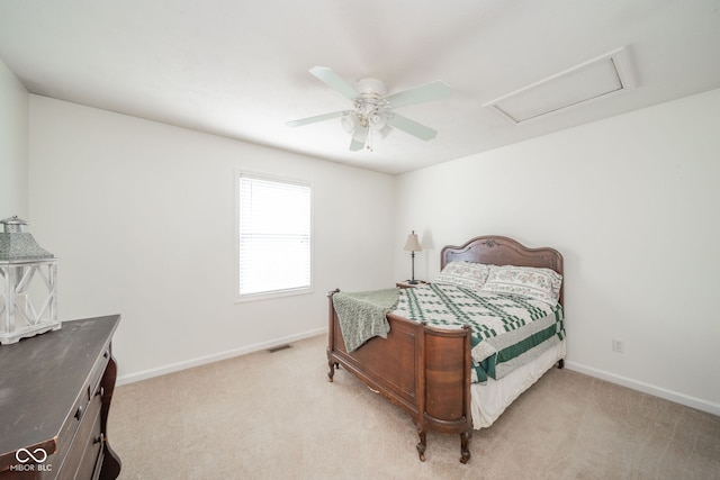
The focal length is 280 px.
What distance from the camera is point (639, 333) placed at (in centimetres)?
254

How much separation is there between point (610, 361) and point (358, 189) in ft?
11.9

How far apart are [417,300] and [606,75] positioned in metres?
2.27

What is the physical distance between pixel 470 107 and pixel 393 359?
7.35 ft

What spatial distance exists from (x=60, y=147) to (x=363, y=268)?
364cm

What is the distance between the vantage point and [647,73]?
2.00 m

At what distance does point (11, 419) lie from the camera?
66 cm

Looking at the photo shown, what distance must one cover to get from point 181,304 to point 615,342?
4.34 metres

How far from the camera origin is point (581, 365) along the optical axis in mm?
2844

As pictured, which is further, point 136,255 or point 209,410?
point 136,255

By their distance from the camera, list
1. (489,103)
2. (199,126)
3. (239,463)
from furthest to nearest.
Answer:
(199,126), (489,103), (239,463)

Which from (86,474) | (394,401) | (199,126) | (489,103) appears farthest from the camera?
(199,126)

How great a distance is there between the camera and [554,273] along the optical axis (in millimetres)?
2914

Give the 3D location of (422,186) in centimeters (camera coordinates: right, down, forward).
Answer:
(102, -88, 454)

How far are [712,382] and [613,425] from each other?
98cm

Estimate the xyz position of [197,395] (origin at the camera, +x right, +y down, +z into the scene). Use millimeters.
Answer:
(-1425, 1361, 2430)

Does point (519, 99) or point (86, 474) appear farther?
point (519, 99)

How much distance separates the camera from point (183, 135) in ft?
9.61

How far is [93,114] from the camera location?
2496 mm

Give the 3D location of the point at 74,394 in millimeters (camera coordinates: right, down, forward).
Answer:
(-822, 444, 799)

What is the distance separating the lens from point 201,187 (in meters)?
3.04

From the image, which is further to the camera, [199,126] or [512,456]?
[199,126]

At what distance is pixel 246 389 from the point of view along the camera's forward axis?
2527 mm
